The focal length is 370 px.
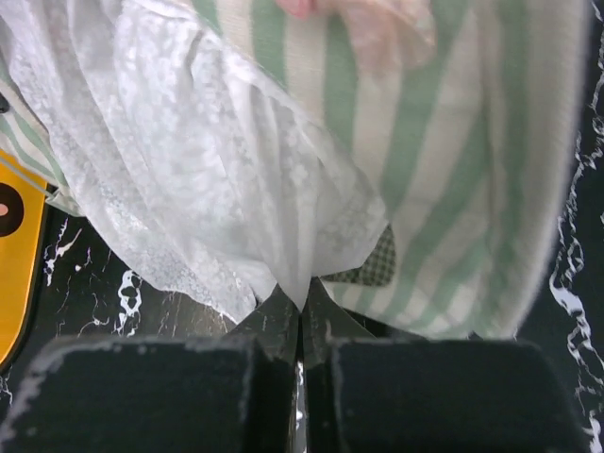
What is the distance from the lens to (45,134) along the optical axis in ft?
0.692

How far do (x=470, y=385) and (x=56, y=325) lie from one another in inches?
16.80

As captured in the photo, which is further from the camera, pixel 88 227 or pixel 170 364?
pixel 88 227

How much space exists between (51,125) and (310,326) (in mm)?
200

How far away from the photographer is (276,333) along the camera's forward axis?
0.273ft

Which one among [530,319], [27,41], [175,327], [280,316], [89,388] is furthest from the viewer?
[175,327]

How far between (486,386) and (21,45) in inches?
9.03

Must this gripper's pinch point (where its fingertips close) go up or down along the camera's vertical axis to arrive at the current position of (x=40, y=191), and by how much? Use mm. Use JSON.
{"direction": "up", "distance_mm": 59}

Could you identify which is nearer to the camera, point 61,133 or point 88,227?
point 61,133

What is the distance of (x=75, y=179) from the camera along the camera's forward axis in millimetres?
231

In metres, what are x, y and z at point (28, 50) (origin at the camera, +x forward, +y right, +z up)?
(0.173, -0.131, 0.085)

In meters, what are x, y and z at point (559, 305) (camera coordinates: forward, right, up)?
(0.304, 0.211, -0.062)

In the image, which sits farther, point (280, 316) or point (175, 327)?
point (175, 327)

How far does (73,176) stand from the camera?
22.9cm

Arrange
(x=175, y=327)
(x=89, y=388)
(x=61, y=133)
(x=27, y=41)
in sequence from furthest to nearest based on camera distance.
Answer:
(x=175, y=327) > (x=61, y=133) > (x=27, y=41) > (x=89, y=388)

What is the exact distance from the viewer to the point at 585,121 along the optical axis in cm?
32.2

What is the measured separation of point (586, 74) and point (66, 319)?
53.9cm

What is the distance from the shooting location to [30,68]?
7.16 inches

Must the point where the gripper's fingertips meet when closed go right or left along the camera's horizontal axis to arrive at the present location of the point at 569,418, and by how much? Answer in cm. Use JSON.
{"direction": "right", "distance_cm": 2.4}

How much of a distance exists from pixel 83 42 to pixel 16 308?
0.312 meters

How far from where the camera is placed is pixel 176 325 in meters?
0.345

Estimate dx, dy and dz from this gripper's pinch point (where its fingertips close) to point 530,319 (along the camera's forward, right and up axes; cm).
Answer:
(15.6, 19.0, -5.5)

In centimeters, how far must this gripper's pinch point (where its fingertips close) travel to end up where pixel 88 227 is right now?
31.1

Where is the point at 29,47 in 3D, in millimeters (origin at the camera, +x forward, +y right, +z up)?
(171, -129, 86)

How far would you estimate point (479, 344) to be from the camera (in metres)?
0.035

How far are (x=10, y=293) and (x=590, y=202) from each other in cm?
53.8

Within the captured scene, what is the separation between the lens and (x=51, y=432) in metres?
0.030
